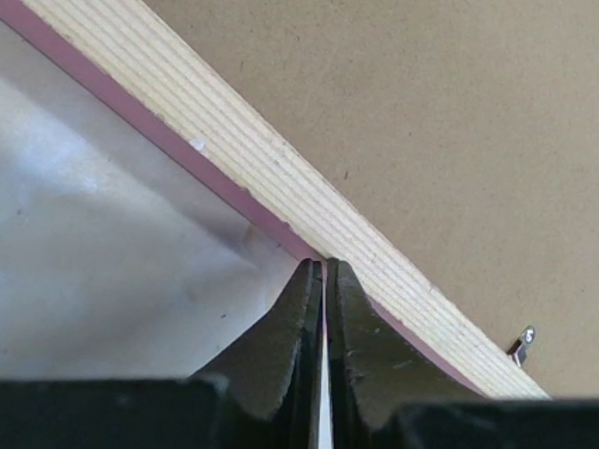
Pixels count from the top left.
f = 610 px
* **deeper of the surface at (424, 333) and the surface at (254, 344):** the surface at (424, 333)
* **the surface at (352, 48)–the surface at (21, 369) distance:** 0.111 metres
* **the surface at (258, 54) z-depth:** 0.145 metres
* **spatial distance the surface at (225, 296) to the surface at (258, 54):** 0.061 metres
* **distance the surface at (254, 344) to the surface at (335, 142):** 0.082 metres
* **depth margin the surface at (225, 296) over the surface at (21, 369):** 0.026 metres
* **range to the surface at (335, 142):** 0.164 metres
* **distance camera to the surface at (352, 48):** 0.161 metres
